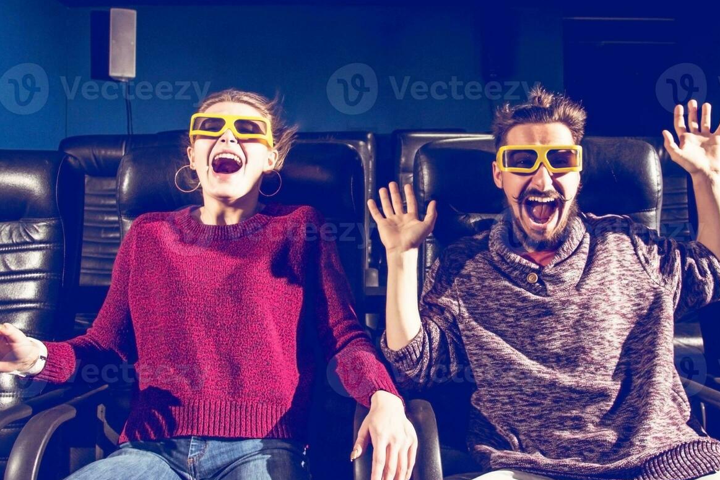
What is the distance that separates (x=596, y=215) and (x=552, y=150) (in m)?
0.30

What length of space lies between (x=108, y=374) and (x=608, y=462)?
121cm

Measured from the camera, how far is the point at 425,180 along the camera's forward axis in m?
1.74

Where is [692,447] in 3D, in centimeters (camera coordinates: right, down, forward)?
(69, 43, 130)

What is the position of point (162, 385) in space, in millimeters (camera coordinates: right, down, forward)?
(-438, 325, 1461)

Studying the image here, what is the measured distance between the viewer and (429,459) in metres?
1.22

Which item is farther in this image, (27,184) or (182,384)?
(27,184)

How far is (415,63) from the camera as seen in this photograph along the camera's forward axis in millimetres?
5913

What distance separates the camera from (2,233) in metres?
1.88

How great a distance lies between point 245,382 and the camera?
1431mm

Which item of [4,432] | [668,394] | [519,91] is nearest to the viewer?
[668,394]

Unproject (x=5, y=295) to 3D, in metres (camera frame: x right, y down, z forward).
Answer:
(-0.97, 0.15, 1.83)

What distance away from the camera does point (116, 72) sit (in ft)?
12.5

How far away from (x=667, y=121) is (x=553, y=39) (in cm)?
126

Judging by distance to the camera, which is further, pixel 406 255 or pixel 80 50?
pixel 80 50

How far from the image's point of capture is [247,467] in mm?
1324

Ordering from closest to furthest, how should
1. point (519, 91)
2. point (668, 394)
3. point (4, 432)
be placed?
point (668, 394)
point (4, 432)
point (519, 91)

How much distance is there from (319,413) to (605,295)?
0.76 metres

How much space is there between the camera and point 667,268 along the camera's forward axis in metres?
1.50

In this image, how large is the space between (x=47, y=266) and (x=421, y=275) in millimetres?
1032

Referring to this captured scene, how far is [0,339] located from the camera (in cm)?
137

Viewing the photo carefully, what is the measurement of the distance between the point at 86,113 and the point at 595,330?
562cm

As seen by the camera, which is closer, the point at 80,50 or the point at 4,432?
the point at 4,432
